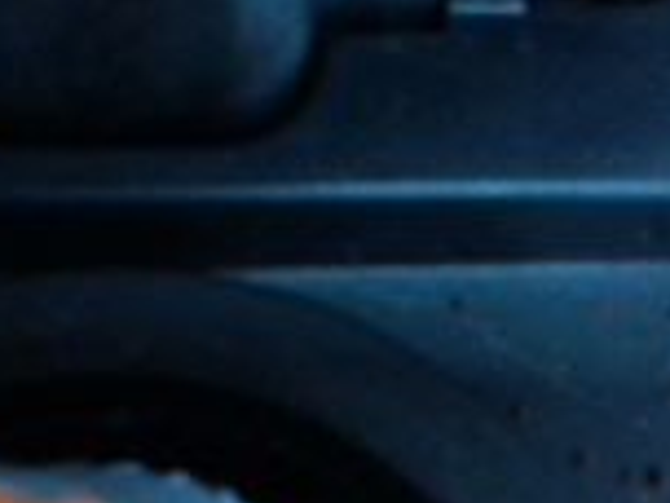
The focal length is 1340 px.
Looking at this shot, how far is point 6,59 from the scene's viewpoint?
0.07 metres

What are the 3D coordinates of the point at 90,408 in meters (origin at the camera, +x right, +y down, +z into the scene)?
(-0.014, 0.009, 0.075)

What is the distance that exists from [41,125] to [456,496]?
0.100ft

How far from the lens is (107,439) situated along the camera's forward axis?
7.6 cm

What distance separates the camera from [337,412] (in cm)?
7.4

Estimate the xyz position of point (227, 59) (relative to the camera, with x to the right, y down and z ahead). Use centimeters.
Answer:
(-0.6, -1.1, 7.4)

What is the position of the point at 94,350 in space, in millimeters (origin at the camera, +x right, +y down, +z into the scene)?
(-13, 5, 74)

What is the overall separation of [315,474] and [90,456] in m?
0.01

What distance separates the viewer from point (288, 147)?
7.6cm

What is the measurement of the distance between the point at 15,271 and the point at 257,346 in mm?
17

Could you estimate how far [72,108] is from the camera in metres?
0.07

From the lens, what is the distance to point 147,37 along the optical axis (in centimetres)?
7.3

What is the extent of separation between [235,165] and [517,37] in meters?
0.02

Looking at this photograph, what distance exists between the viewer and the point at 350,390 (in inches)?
2.93

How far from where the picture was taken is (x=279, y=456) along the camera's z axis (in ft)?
0.25

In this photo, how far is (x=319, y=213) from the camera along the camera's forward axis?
0.254 feet
